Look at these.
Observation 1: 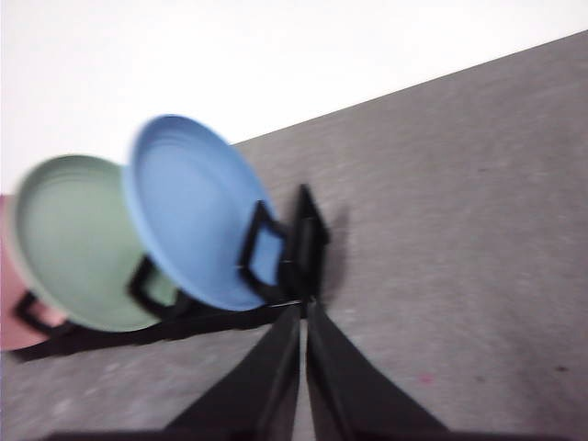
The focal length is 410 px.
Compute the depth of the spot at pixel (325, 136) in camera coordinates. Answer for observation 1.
Around 677 mm.
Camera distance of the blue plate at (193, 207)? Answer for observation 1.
Around 406 mm.
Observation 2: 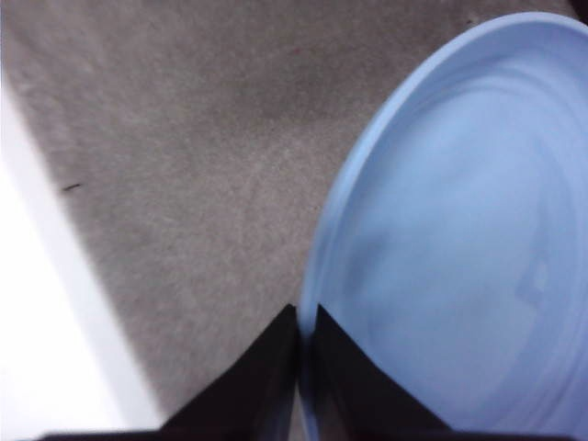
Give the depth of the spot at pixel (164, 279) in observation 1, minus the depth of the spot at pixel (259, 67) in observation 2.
234 mm.
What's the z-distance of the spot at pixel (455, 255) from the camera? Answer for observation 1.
Around 381 mm.
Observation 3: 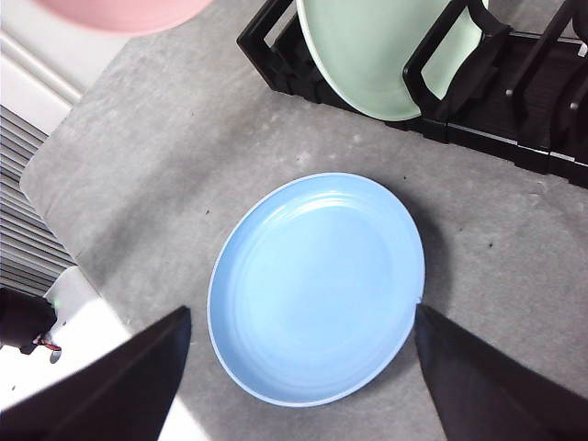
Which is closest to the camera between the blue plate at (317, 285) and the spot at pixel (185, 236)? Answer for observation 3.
The blue plate at (317, 285).
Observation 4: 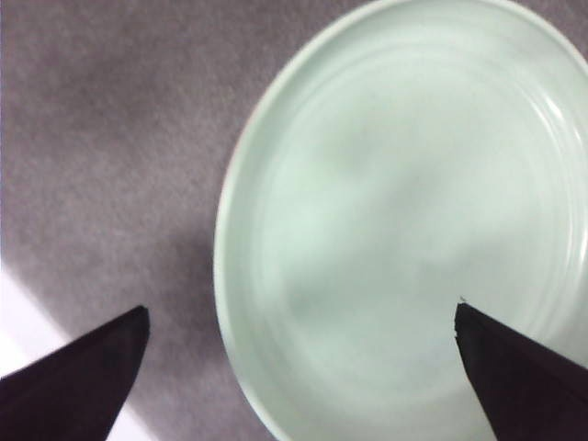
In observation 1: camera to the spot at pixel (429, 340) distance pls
Around 326 mm.
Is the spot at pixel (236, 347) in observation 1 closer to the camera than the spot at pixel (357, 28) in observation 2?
No.
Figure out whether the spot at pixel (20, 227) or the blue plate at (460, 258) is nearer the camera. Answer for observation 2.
The blue plate at (460, 258).
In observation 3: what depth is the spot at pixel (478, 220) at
Around 322 mm.
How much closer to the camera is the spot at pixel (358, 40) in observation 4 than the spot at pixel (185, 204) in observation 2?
47 mm.
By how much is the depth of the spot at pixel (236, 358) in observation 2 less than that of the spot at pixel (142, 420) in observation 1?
164 mm.
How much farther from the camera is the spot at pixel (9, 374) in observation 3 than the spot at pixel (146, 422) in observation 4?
325 mm.
